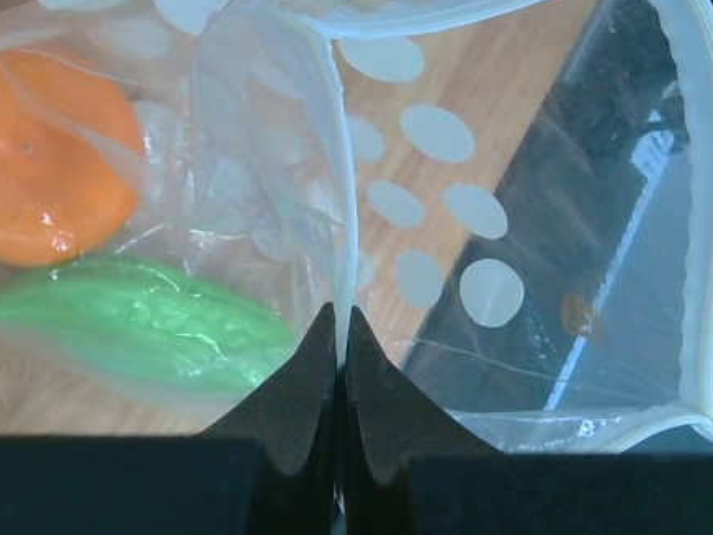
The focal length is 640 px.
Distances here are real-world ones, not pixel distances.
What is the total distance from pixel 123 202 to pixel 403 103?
0.598 ft

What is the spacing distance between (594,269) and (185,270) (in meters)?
0.31

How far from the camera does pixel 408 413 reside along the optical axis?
0.283 feet

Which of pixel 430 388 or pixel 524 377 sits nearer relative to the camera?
pixel 430 388

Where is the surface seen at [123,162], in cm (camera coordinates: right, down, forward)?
(-8.8, -4.0, 23.8)

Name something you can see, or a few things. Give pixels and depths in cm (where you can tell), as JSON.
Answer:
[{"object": "zip-top bag", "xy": [529, 146], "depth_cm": 41.7}, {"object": "whitish zip strip", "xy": [708, 164]}]

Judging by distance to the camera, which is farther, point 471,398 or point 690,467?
point 471,398

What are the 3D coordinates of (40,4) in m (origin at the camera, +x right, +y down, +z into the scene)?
(-0.129, -0.107, 0.250)

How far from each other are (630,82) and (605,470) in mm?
477

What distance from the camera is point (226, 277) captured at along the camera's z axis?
0.938ft

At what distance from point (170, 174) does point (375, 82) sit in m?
0.13

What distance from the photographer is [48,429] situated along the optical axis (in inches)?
10.84

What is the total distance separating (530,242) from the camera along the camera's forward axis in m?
0.43

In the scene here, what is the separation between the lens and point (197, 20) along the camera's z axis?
0.915 feet

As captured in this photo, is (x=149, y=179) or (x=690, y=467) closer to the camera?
(x=690, y=467)

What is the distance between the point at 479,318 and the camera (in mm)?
409

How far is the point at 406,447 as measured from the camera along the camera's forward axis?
74 mm

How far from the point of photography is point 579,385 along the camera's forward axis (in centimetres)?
45.6
